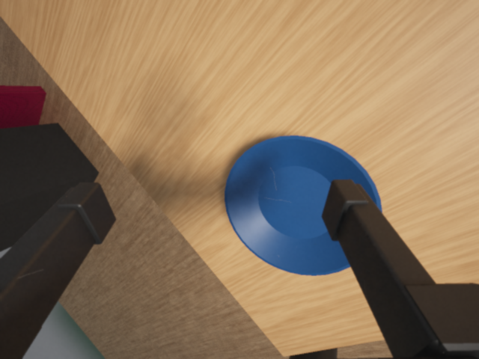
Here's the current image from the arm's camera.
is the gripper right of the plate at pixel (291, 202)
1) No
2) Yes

1

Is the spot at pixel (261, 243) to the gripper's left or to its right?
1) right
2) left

1

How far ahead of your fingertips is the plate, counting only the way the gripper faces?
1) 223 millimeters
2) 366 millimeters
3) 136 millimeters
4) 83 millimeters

4

